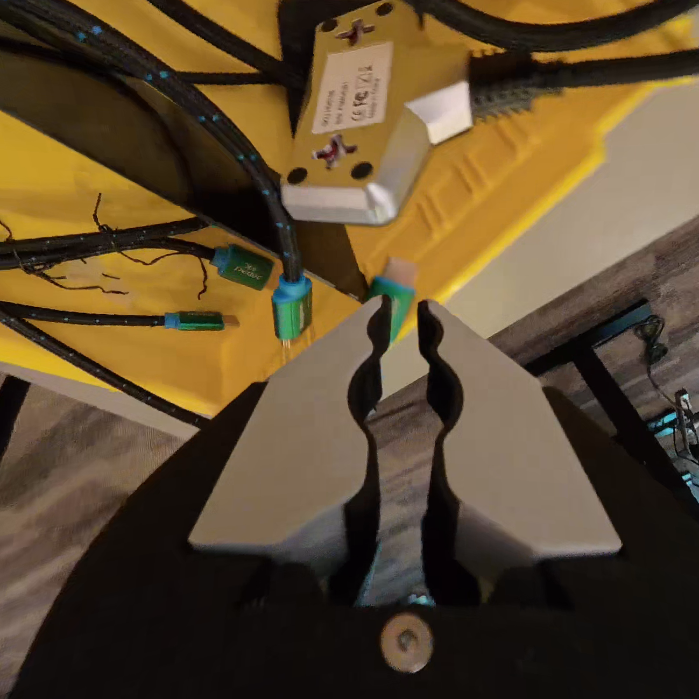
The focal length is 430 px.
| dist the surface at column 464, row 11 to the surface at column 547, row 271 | 229 mm |
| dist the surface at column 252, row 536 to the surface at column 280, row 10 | 198 mm |
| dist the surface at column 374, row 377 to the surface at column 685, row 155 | 292 mm |
